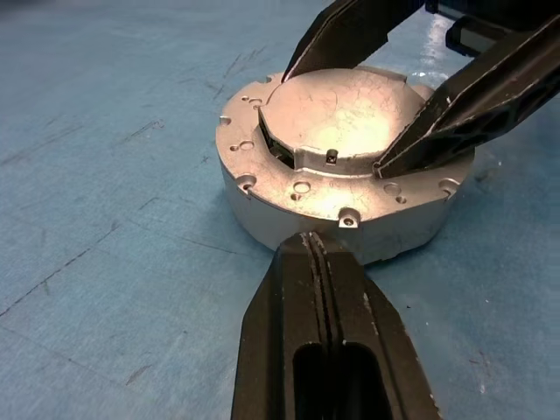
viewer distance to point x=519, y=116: 99 mm
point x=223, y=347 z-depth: 110 mm
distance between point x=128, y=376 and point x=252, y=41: 264 mm
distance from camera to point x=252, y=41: 283 mm
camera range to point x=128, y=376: 105 mm
